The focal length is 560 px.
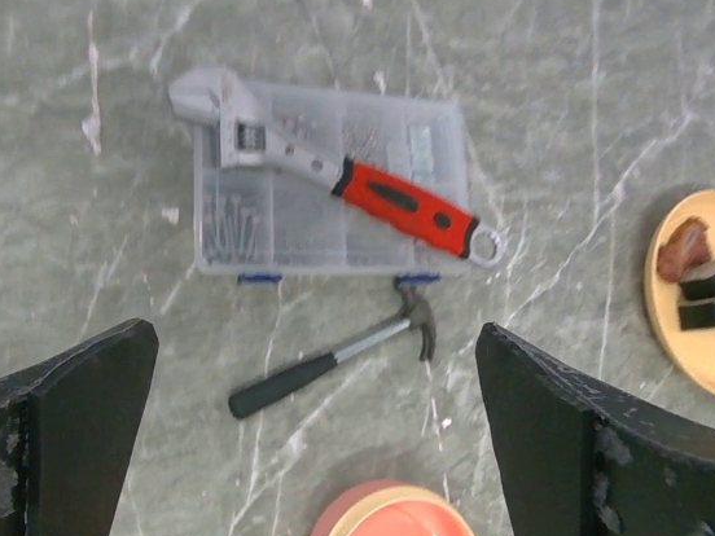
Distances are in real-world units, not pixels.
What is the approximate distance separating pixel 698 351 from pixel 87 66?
1.897ft

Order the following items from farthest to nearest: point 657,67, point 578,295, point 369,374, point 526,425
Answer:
point 657,67, point 578,295, point 369,374, point 526,425

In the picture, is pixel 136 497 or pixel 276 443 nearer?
pixel 136 497

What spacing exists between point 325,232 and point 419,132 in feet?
0.351

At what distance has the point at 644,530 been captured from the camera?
7.0 centimetres

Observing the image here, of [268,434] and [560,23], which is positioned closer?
[268,434]

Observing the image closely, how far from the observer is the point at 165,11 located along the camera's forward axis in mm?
412

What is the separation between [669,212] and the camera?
0.523m

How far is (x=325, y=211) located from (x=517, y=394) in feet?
0.921

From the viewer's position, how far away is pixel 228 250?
14.13 inches

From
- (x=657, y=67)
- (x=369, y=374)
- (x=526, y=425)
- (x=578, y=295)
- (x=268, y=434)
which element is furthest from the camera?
(x=657, y=67)

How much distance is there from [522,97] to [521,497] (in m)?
0.467

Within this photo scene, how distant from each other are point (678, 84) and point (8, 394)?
0.675m

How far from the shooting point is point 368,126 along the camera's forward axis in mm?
405

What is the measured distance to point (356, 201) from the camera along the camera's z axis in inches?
14.88

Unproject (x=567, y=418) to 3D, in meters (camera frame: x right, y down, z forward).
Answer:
(0.034, 0.025, 0.092)

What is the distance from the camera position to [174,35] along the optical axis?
411 mm

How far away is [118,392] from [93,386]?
0.013 meters

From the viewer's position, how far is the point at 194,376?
0.378 metres

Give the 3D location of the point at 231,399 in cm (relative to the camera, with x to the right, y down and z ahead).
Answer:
(-8.5, 8.9, 37.4)

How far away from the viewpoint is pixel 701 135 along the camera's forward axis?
1.950 ft

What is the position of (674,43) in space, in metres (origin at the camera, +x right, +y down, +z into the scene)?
(0.337, -0.240, 0.603)

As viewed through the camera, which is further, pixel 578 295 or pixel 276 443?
pixel 578 295
